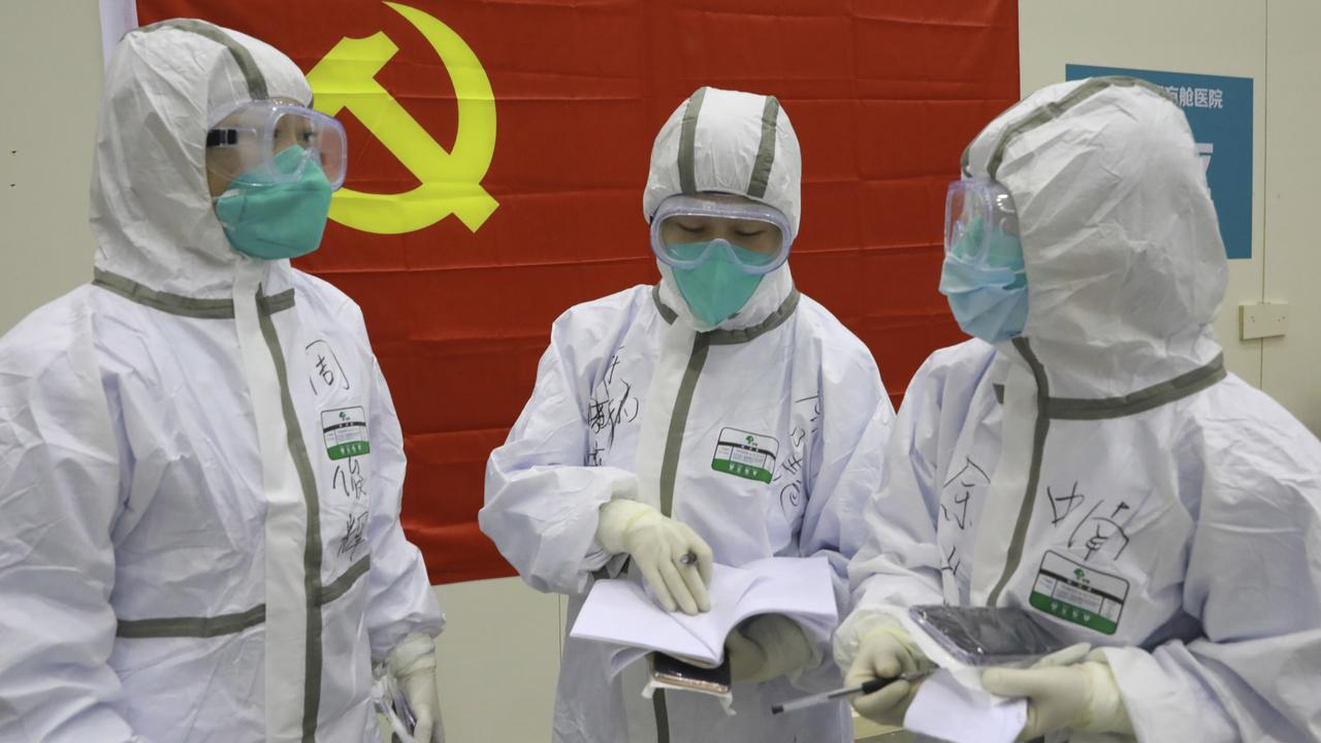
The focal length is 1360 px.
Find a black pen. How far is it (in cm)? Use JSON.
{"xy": [845, 691], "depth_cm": 120.5}
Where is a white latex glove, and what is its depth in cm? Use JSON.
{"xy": [1064, 695], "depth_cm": 114.0}
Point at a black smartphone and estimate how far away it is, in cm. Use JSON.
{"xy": [987, 634], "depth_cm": 120.4}
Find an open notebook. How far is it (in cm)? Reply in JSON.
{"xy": [726, 612], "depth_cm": 136.6}
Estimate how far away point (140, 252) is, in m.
1.348
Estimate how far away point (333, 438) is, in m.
1.442
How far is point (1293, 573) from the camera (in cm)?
114.0
